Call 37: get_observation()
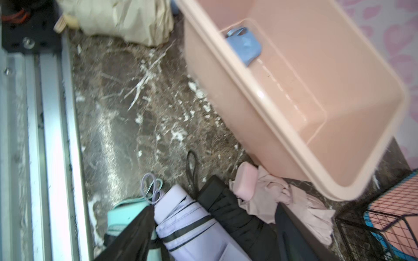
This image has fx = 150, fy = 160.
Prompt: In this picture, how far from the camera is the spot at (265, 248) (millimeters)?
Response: 213

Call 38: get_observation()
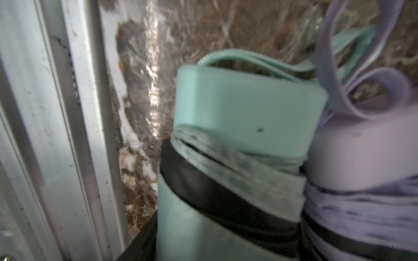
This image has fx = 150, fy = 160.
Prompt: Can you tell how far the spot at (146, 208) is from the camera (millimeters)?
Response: 95

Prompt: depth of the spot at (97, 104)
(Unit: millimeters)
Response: 71

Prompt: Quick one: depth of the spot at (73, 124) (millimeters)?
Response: 76

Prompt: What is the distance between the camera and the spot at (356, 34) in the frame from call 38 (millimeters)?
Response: 61

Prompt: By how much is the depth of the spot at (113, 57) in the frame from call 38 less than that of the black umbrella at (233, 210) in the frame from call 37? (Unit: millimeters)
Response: 153

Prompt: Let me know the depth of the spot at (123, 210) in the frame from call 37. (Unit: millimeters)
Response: 197

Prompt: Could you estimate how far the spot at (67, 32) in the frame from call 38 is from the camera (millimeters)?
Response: 62

